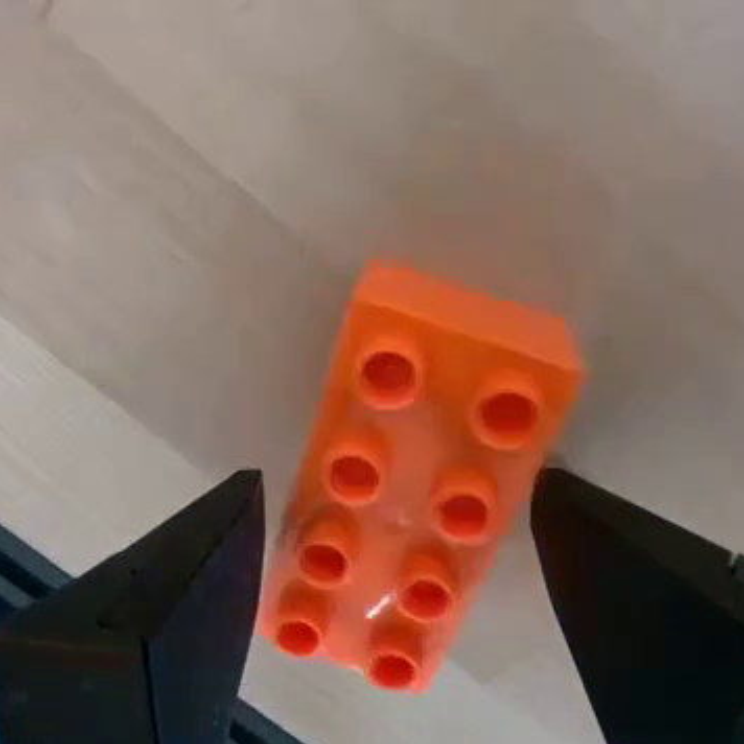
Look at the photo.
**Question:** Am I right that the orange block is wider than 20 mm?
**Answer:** Yep

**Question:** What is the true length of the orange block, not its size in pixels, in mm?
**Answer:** About 69 mm

